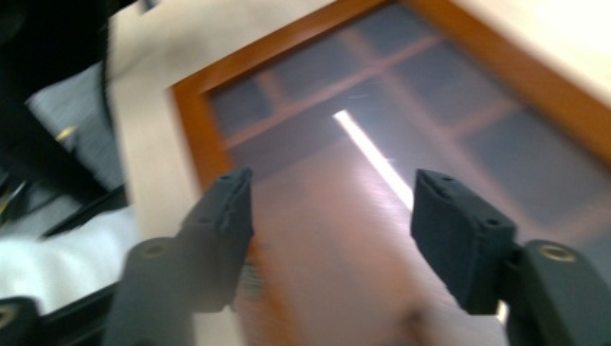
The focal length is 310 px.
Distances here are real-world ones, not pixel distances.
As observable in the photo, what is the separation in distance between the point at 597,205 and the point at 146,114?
1.160ft

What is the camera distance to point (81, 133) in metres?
1.574

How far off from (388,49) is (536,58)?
0.110 metres

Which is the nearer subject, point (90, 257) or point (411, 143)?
point (411, 143)

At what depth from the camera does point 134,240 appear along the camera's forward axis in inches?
12.96

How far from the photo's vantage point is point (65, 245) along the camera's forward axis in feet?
1.095

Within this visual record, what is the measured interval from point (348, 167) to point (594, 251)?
0.477 ft

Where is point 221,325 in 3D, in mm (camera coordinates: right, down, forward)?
(-52, 95, 193)

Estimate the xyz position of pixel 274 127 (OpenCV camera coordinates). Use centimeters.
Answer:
(-2.5, -3.7, 25.8)

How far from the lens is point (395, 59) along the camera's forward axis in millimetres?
263

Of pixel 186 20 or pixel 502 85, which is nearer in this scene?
pixel 502 85

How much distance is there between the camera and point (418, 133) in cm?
22.6

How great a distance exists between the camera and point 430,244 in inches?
3.53

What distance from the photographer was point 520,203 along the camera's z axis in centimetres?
18.8

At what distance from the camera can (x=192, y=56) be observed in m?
0.329

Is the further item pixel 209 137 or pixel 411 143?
pixel 209 137

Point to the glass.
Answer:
(379, 143)

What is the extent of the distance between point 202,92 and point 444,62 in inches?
8.47
